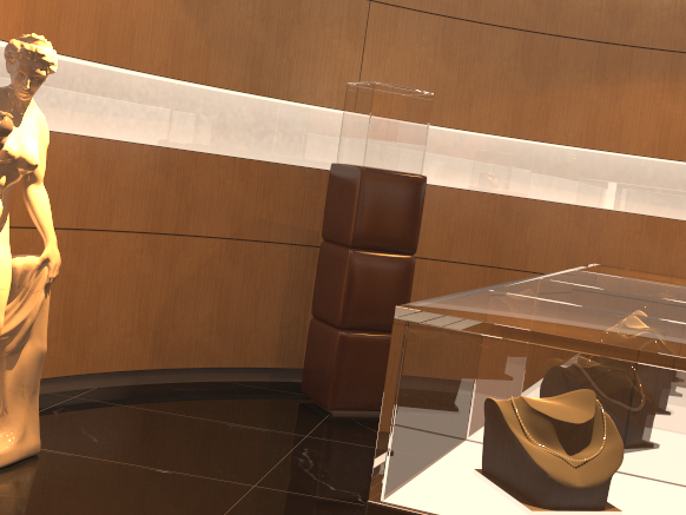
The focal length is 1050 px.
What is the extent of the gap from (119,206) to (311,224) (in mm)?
1363

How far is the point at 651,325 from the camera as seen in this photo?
2.18 metres

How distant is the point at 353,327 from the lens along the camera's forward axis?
626 centimetres

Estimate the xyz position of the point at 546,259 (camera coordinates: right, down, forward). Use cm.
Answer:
(144, 2, 731)

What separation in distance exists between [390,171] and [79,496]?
2733 mm

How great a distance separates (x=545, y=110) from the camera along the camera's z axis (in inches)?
285

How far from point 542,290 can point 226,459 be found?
283 cm

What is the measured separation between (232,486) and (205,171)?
7.84 ft

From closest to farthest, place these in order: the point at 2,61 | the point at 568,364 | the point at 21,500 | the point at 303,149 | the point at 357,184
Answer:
1. the point at 568,364
2. the point at 21,500
3. the point at 2,61
4. the point at 357,184
5. the point at 303,149

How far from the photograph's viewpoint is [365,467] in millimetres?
5273

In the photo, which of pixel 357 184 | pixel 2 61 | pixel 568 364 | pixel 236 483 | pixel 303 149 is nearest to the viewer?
pixel 568 364

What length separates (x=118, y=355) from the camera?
629 centimetres

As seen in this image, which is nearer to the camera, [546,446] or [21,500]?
[546,446]

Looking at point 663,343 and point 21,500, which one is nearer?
point 663,343

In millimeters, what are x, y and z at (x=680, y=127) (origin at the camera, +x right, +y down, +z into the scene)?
(2340, -902, 7077)

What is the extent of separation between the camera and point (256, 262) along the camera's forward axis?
6822 millimetres

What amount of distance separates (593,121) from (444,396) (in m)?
5.66

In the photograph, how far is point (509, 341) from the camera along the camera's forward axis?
186 centimetres

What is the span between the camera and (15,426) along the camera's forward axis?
4714 mm

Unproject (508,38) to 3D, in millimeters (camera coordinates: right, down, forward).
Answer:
(1148, -1522, 7181)

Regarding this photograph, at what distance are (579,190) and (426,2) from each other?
168 cm

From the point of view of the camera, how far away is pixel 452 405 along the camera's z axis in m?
1.91

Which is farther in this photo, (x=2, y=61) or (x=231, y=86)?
(x=231, y=86)
